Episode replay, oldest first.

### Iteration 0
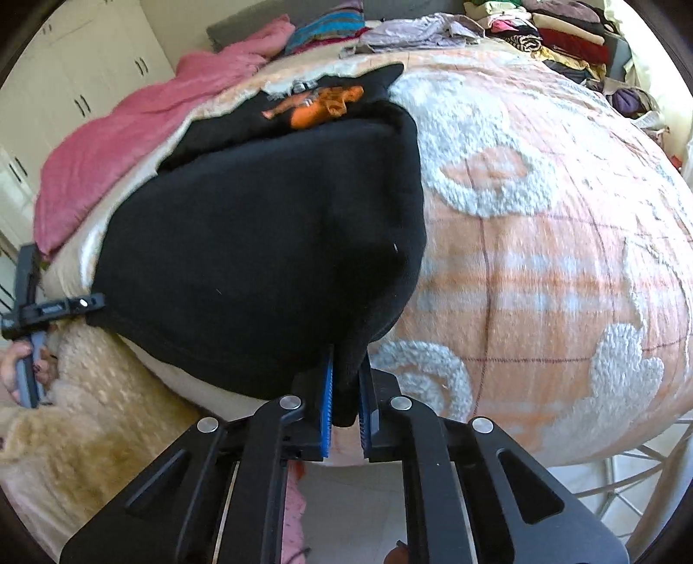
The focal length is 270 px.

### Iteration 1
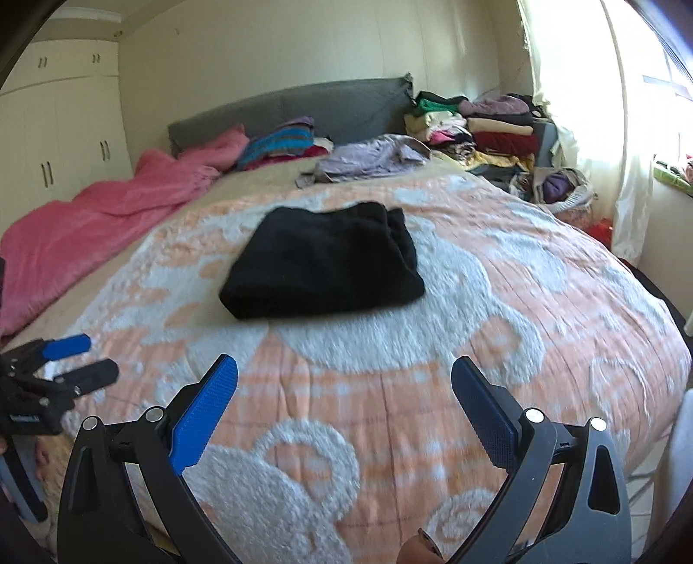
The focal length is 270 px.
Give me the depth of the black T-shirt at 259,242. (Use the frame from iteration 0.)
About 160 millimeters
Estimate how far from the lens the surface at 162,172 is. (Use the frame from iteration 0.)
About 304 millimeters
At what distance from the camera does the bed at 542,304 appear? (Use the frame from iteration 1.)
About 220 millimeters
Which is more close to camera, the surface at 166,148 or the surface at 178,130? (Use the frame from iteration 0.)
The surface at 166,148
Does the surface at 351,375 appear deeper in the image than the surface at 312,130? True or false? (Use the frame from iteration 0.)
False
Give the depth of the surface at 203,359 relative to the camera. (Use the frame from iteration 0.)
About 152 millimeters
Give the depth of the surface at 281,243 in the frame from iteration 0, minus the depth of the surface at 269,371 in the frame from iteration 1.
-51 millimeters
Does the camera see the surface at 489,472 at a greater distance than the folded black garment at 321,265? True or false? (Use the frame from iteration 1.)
False
